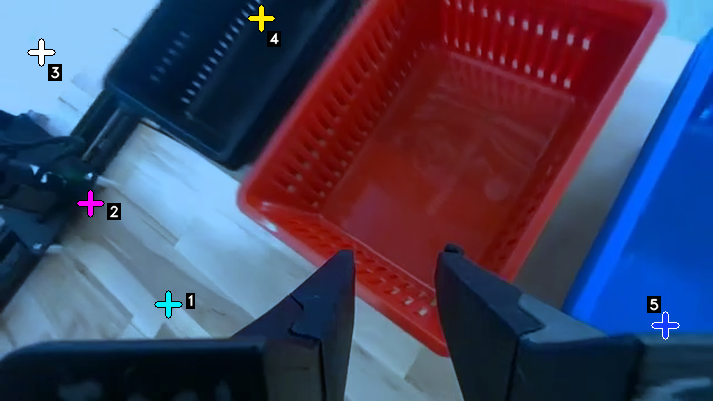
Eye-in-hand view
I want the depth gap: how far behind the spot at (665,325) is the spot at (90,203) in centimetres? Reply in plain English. Looks like 31.2 centimetres.
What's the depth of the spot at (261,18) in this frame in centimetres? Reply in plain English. It's 26.7 centimetres away.
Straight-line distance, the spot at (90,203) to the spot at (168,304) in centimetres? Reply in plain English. Close to 19.9 centimetres.
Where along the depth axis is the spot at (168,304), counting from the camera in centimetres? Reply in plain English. The spot at (168,304) sits about 40.6 centimetres away.
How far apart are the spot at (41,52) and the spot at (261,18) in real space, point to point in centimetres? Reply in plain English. Approximately 56.0 centimetres.
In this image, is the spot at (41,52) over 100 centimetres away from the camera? no
